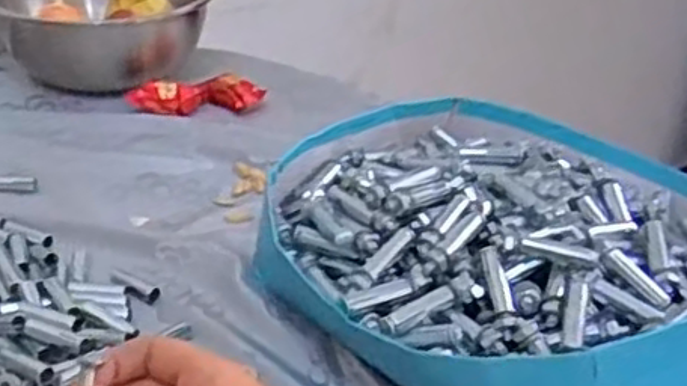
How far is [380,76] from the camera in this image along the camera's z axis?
1.390 metres

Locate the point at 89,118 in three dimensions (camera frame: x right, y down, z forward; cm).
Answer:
(-23.9, -7.0, 82.9)

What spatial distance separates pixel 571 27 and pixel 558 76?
0.120 m

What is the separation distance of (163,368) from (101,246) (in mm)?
298

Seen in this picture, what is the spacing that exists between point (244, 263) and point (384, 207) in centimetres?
14.6

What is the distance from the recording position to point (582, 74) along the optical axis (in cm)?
214.6

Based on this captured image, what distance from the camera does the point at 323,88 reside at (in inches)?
37.93

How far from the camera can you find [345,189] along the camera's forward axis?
53.8 centimetres

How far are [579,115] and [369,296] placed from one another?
5.941 feet

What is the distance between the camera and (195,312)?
577mm

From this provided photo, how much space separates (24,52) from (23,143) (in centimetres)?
14.4

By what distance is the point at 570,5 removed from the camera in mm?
2080

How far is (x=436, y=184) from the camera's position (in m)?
0.537

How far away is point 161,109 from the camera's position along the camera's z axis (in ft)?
2.763

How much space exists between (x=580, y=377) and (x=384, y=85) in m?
1.014

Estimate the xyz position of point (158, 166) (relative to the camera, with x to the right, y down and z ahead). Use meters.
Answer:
(-0.158, -0.022, 0.751)

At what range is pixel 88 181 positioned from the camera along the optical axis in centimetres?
72.1

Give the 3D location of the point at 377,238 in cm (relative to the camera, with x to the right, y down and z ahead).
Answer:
(1.9, 2.6, 50.2)
